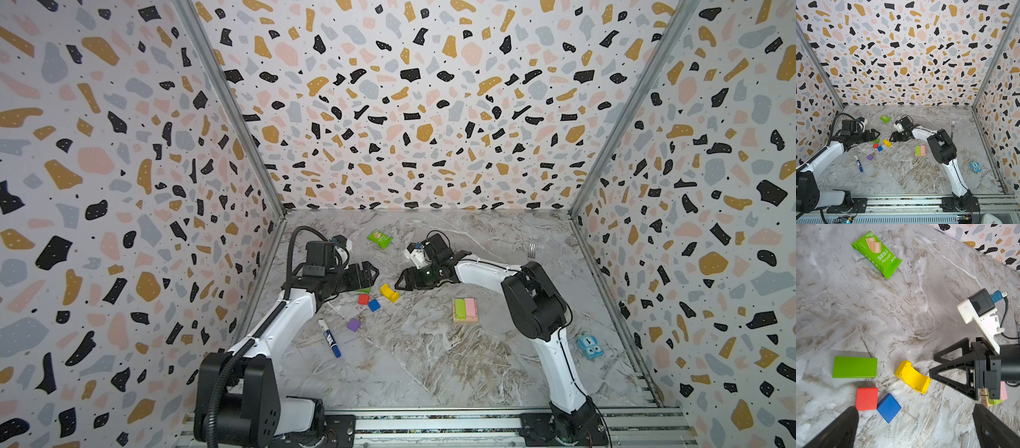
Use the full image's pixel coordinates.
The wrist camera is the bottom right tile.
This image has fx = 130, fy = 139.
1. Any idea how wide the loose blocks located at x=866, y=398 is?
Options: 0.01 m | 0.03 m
0.03 m
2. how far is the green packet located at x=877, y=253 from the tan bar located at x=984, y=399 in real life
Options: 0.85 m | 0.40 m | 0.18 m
0.40 m
